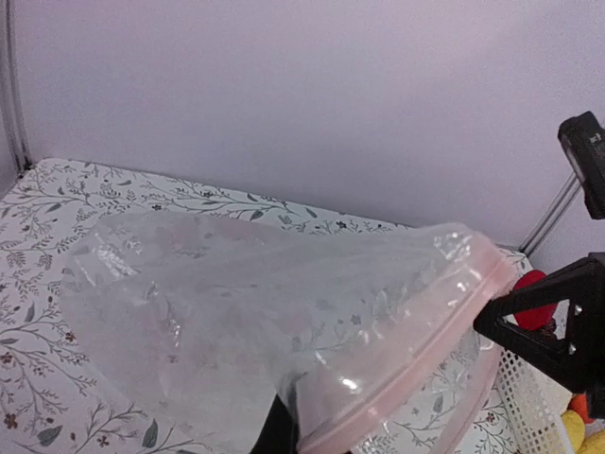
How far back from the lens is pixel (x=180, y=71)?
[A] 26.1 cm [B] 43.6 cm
[B] 43.6 cm
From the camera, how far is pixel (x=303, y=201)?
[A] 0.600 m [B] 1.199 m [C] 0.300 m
[A] 0.600 m
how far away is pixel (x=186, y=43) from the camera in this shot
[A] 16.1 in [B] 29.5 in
[A] 16.1 in
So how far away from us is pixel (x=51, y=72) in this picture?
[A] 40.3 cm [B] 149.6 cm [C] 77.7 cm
[A] 40.3 cm
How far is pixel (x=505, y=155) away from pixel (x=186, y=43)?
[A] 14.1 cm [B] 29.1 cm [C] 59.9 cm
[C] 59.9 cm
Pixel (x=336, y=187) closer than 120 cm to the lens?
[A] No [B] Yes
[B] Yes
